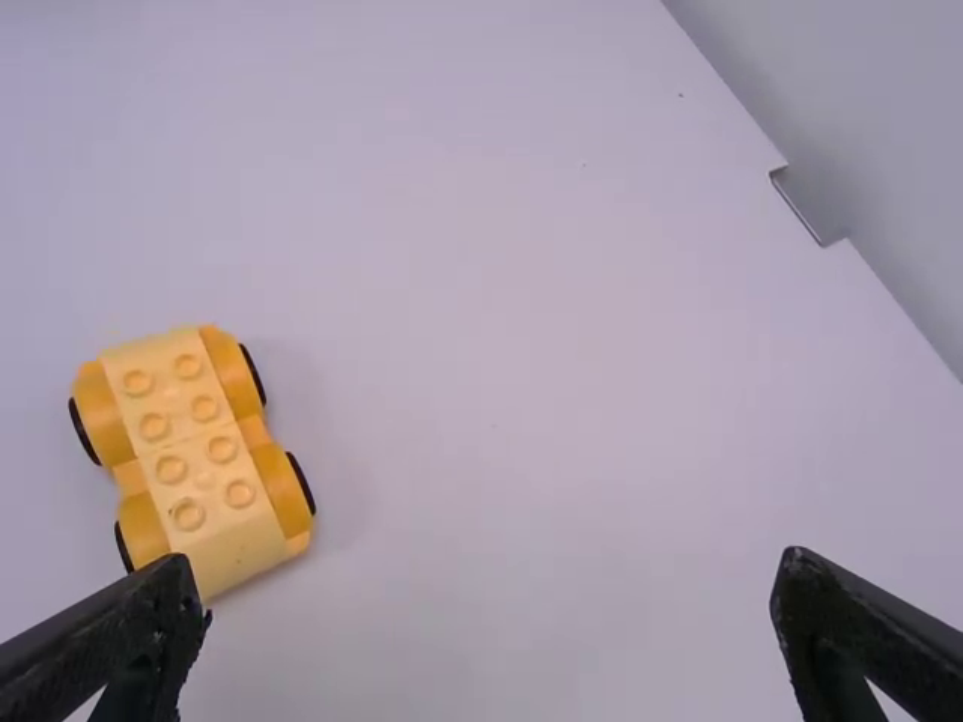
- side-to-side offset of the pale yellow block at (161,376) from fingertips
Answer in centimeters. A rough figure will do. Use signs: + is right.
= -11
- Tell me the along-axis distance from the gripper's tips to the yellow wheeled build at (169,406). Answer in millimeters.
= 95
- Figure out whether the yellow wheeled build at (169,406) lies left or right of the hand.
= left
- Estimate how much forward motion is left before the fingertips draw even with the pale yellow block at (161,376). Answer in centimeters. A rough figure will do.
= 10
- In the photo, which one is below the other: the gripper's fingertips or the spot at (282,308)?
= the gripper's fingertips
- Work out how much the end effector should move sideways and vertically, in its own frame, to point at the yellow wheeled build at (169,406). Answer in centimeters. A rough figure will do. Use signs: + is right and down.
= (-10, 2)
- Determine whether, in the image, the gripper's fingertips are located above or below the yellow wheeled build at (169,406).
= below
